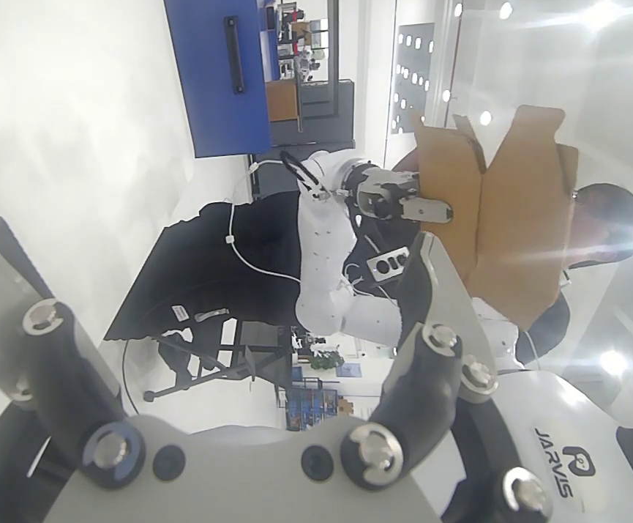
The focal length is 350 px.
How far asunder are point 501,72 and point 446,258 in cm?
680.5

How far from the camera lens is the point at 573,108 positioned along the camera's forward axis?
4.626 metres

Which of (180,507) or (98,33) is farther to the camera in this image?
(98,33)

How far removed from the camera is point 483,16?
5.848m

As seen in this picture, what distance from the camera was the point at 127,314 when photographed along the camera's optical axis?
3.091 ft

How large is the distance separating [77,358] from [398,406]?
6.4cm

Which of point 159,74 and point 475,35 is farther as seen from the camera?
point 475,35

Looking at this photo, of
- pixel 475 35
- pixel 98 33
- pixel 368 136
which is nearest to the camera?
pixel 98 33

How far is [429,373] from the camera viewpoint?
0.081 metres

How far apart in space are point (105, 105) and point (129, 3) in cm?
17.1

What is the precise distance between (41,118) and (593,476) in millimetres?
646

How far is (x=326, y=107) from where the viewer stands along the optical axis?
2.006 metres

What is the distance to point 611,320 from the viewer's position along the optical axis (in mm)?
4720

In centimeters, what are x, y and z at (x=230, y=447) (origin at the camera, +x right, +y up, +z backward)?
(-1.5, -3.3, -6.4)

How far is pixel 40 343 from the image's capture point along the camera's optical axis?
0.061m

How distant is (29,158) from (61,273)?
0.102m

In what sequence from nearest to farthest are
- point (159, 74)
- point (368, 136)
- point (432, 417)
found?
point (432, 417), point (159, 74), point (368, 136)

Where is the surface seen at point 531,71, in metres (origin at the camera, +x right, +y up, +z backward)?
(3.034, 2.660, -5.098)

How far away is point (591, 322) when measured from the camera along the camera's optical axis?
493.4cm

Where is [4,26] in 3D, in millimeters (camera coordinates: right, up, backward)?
(-230, 174, -196)

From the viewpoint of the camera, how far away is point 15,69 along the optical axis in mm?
211

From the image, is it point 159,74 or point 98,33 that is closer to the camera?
point 98,33

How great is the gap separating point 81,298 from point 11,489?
295 millimetres
